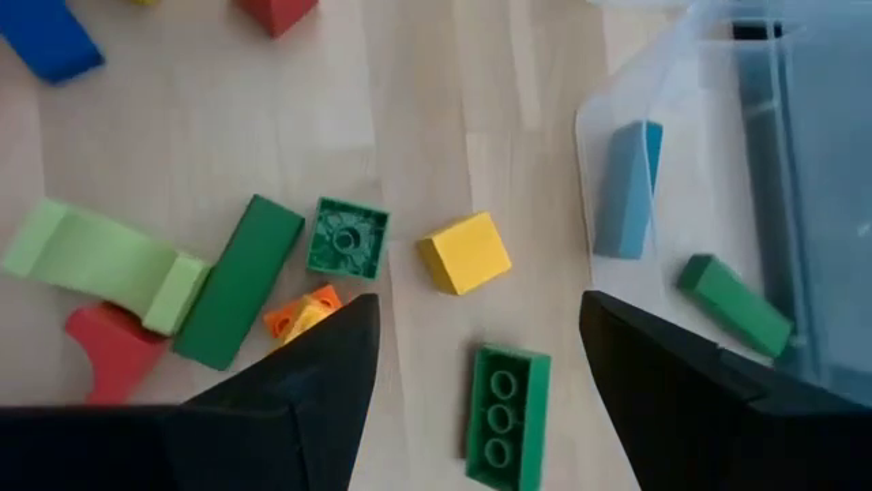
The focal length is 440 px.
### If I drag the blue block at [624, 203] straight toward the small square yellow plastic block at [465, 254], which way does it move in the image, left or right?
(A) right
(B) left
(B)

### If you cut out the small square yellow plastic block at [465, 254] and the blue block at [624, 203] and pasted them in a row reversing their left-to-right order, which would be leftmost, the small square yellow plastic block at [465, 254] or the blue block at [624, 203]?
(A) the small square yellow plastic block
(B) the blue block
(B)

